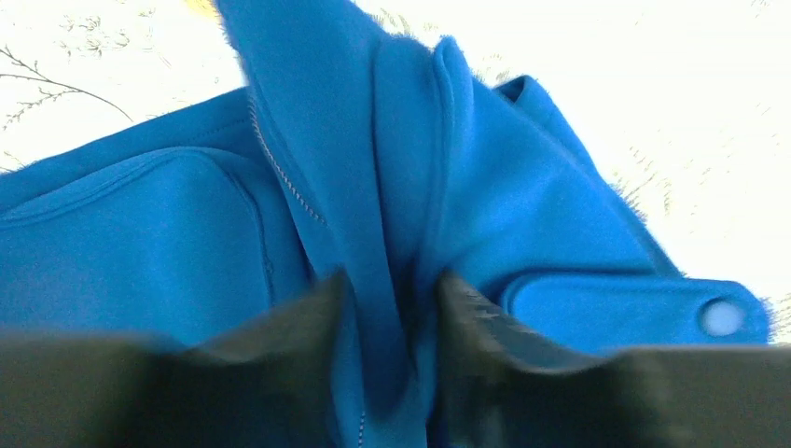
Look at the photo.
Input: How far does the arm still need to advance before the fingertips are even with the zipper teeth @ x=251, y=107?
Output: 6.7cm.
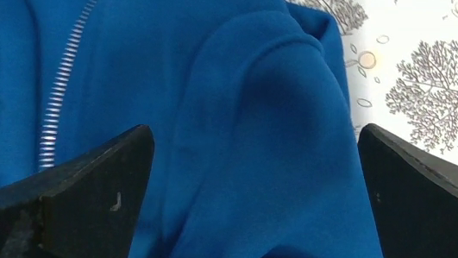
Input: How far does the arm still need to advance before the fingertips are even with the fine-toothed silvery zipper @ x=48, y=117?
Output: 2.6cm.
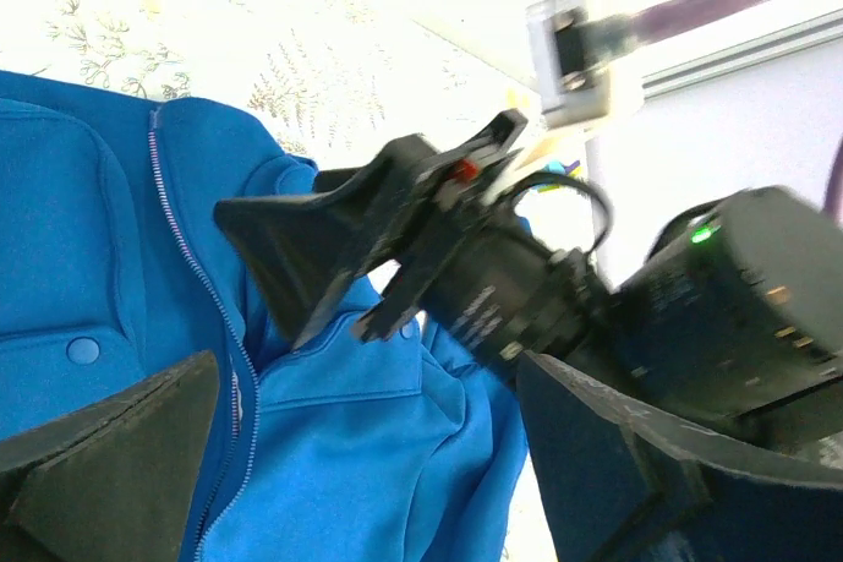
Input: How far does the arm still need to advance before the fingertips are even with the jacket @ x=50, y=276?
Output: 10.1cm.
